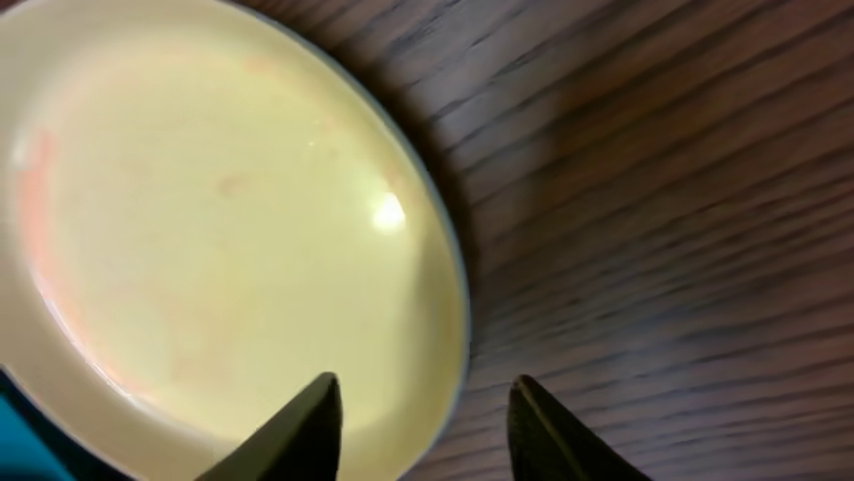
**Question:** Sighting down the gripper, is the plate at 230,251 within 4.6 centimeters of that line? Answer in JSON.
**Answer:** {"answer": false}

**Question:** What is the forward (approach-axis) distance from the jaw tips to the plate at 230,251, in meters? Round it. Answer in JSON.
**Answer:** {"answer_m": 0.06}

